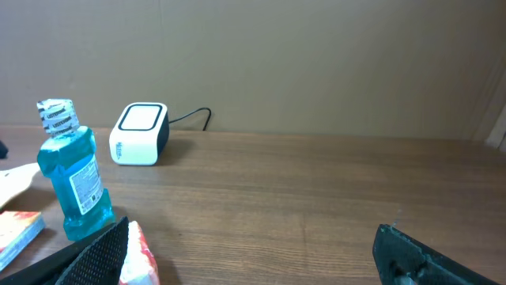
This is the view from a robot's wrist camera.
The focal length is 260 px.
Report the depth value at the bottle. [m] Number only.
0.274

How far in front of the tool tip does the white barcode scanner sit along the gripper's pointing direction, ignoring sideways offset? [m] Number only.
0.362

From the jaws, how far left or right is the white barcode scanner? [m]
left by 0.207

